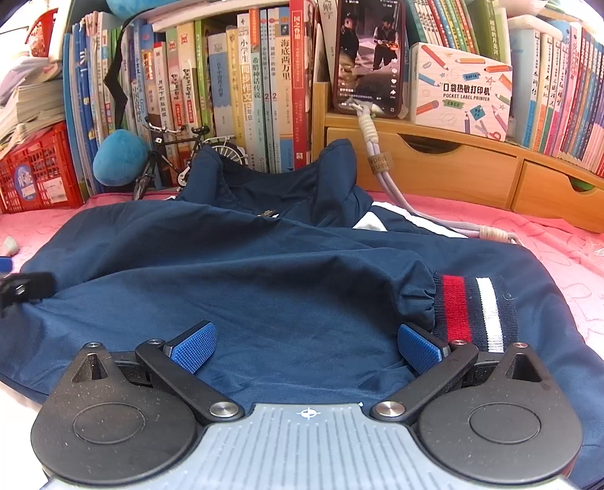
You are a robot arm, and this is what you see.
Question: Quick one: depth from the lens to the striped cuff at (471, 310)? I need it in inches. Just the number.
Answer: 5.3

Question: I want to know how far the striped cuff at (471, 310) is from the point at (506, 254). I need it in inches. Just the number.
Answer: 3.2

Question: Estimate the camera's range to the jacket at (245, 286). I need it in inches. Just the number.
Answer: 5.5

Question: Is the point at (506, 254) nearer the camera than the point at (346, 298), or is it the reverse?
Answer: point at (346, 298)

